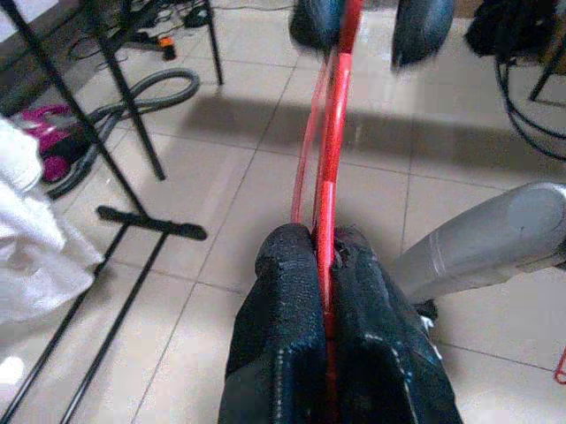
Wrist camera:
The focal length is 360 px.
- Point (126, 293) is how far from the camera, in centimeters? Use a full sentence.
- The depth at point (126, 293) is 100.2 cm.
- I'm wondering how far point (400, 175) is from point (87, 328). I need it in centimeters. Use a full sentence.
- The actual distance between point (87, 328) and point (400, 175) is close to 105.1 cm.
- How much distance lies between point (414, 187) and point (44, 382), point to point, in centimeters? Use a full sentence.
- Point (414, 187) and point (44, 382) sit about 117.9 cm from each other.
- Distance from camera: which is greater, point (414, 187) or point (44, 382)? Use a full sentence.
- In this photo, of point (414, 187) and point (44, 382), the more distant one is point (414, 187).
- What's the camera depth reading for point (23, 373), in centimeters? Use a full sentence.
- The distance from the camera to point (23, 373) is 89.5 cm.
